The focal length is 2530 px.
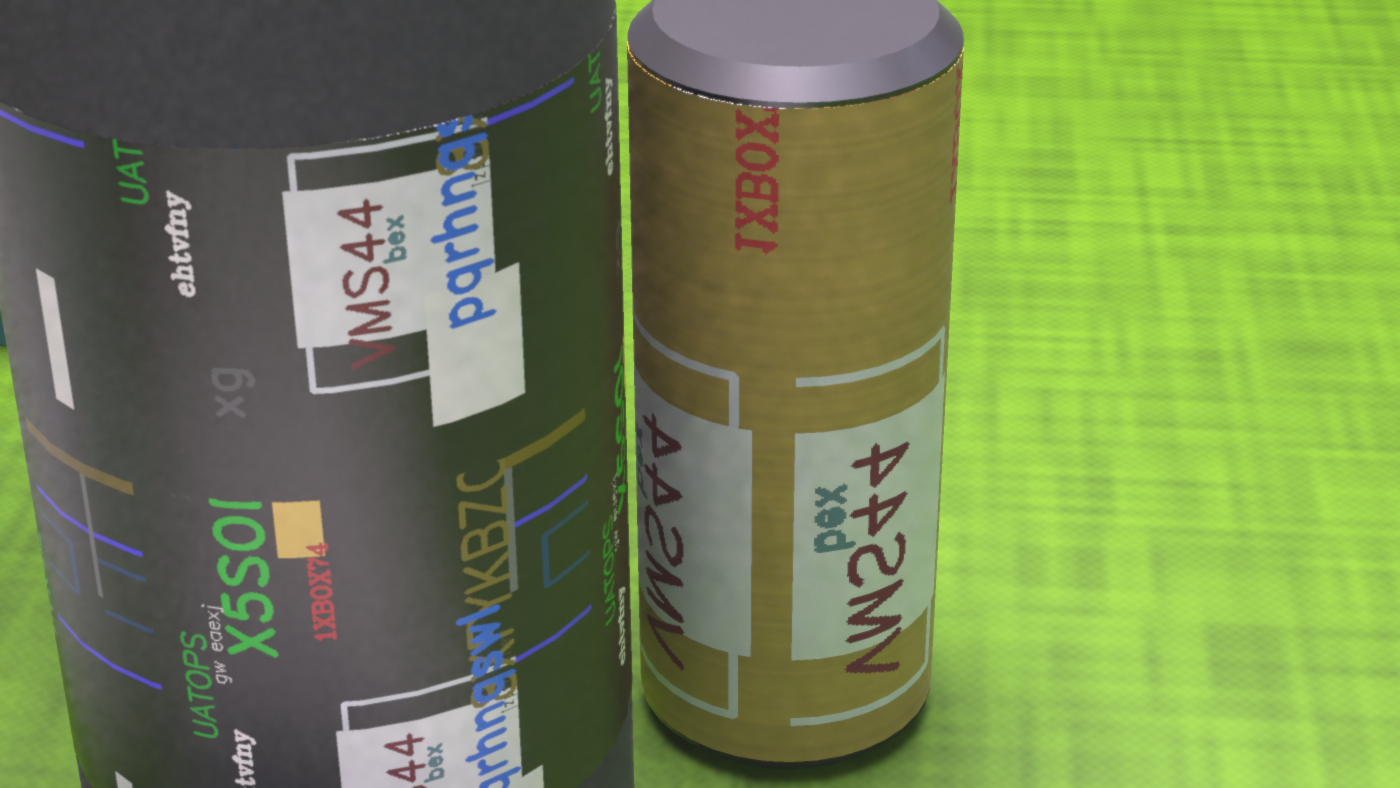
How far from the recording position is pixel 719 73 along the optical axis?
38.0cm

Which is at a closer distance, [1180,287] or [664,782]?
[664,782]

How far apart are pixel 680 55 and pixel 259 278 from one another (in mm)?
95

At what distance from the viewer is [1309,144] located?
66.6 cm

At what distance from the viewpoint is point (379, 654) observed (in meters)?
0.35

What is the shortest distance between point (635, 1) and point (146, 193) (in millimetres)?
455

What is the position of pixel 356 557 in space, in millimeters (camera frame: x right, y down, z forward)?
(-46, 22, 337)

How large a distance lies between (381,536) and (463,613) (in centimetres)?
1.9

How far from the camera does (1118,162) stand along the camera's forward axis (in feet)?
2.16

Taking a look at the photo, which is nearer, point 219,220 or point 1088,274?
point 219,220

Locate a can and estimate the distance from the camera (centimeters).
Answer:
(790, 364), 40.0 centimeters

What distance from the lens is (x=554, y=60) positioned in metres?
0.32

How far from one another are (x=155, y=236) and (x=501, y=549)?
2.62 inches

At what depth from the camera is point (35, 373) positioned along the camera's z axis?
340 millimetres

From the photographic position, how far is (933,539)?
0.44m

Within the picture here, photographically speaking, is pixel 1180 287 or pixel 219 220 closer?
pixel 219 220

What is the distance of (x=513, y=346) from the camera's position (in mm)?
334

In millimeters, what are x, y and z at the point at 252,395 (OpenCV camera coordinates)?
(-57, 0, 323)
